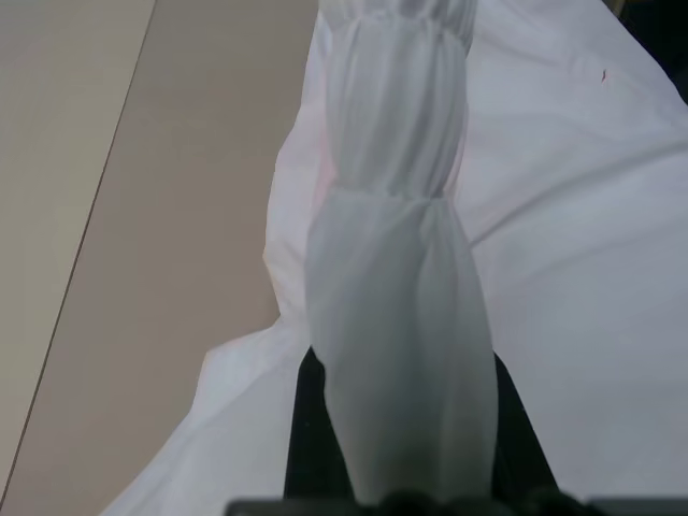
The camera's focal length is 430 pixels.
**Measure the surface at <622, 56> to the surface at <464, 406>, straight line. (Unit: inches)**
10.1 inches.

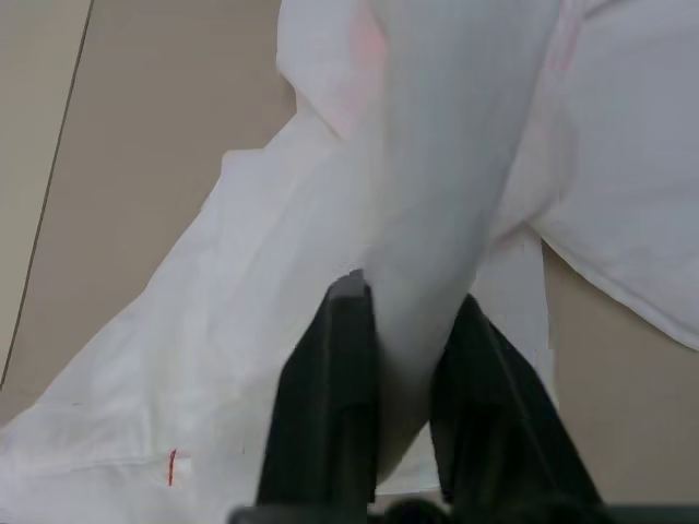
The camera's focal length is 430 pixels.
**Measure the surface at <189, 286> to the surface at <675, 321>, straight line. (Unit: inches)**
7.8 inches.

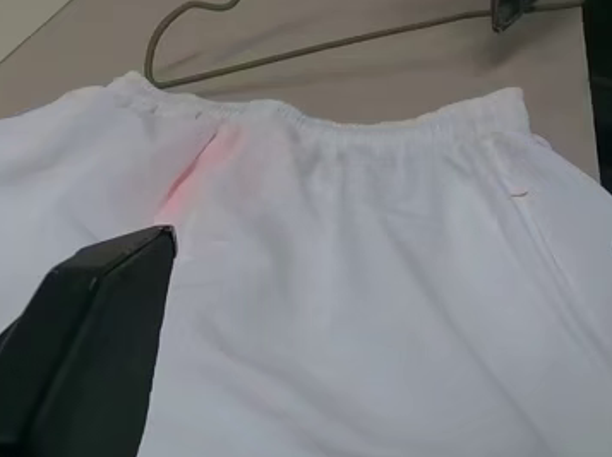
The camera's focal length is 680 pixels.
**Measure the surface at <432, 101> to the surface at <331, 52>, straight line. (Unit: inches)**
3.5 inches.

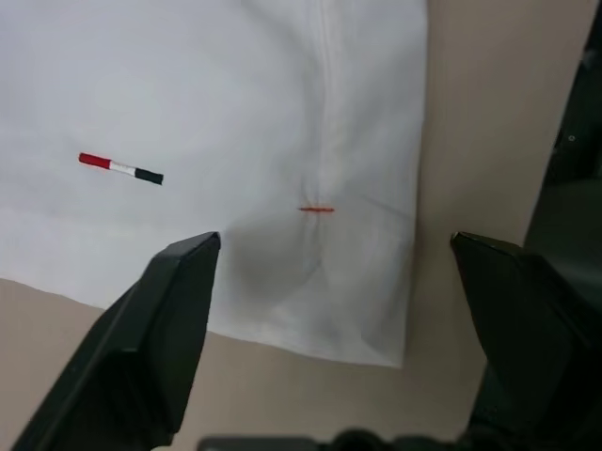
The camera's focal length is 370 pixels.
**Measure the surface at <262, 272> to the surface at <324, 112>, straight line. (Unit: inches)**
2.1 inches.

